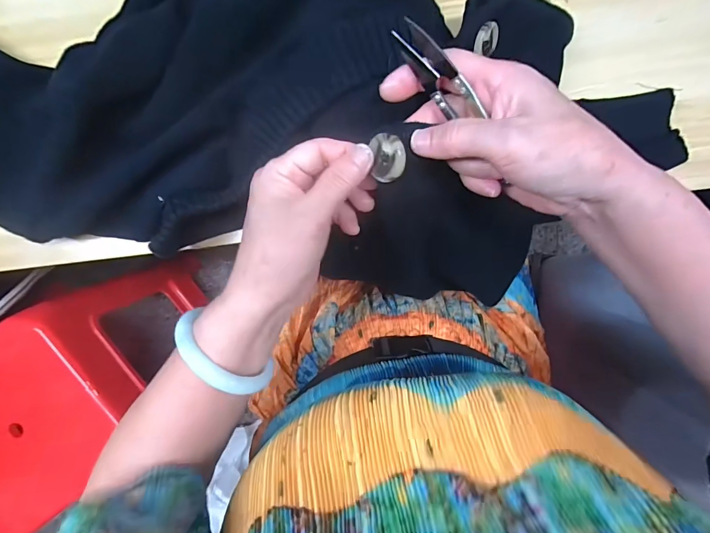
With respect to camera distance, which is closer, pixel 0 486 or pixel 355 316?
pixel 355 316

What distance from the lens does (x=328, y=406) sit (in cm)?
23.2

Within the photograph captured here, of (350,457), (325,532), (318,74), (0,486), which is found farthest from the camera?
(0,486)

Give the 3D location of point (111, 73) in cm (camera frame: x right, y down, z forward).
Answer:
(-18.8, -14.9, 29.6)

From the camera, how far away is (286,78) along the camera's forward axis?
0.285 metres

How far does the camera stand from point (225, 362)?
232mm

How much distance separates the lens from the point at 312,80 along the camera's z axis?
284 millimetres

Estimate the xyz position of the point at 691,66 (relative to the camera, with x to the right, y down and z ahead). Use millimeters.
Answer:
(293, -175, 336)

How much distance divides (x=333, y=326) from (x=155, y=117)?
0.244 meters

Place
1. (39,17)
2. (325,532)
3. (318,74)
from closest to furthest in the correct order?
1. (325,532)
2. (318,74)
3. (39,17)

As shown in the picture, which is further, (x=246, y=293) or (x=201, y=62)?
(x=201, y=62)

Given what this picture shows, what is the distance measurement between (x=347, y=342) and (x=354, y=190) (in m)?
0.182

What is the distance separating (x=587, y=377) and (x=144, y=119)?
0.704 m

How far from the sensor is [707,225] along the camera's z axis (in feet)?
0.667

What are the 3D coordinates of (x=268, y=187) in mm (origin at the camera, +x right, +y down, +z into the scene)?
(-49, -45, 217)

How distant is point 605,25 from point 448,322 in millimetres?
298

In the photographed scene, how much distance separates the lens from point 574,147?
0.184 m

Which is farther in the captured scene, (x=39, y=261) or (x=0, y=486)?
(x=0, y=486)

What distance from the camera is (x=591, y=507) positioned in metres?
0.166

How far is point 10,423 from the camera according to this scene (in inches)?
24.35

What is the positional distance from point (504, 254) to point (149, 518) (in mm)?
304

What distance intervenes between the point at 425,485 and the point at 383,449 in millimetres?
26

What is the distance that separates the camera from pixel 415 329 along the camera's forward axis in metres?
0.377
